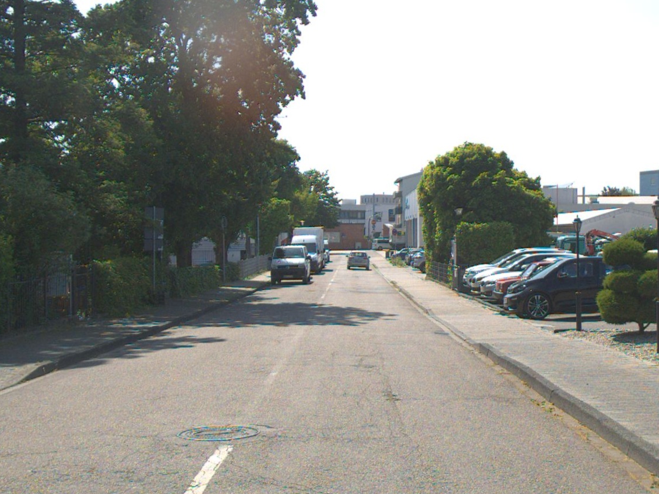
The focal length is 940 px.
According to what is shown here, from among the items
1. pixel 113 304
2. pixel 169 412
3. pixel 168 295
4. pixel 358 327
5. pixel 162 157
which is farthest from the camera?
pixel 168 295

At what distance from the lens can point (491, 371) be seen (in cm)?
1304

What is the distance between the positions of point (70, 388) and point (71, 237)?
33.1 feet

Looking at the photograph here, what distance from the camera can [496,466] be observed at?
686 cm

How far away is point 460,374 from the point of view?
1275 centimetres

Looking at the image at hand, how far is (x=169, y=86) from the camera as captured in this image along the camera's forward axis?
3178cm

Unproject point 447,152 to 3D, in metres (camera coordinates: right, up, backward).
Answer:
(5.60, 4.31, -44.60)

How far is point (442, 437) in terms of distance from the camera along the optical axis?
810 centimetres

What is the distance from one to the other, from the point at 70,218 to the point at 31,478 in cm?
1443

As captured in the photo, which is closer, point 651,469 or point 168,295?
point 651,469

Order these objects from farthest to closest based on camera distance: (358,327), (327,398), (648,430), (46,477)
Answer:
(358,327), (327,398), (648,430), (46,477)

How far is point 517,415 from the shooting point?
936 cm

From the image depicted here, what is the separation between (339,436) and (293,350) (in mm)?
7693

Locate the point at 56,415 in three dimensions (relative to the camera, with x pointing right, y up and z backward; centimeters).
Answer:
(-270, -160, -958)

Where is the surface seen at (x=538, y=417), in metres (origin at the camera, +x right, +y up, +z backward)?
(2.06, -1.61, -9.15)

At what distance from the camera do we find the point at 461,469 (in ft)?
22.5

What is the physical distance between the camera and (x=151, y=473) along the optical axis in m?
6.79

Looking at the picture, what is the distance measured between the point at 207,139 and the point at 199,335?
13.0 meters

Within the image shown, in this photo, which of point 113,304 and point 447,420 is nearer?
point 447,420

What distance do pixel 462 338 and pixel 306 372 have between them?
7.16 m

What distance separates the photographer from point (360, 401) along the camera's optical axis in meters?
10.2

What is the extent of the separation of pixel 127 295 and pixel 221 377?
14.4 metres

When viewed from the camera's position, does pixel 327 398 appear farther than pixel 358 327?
No
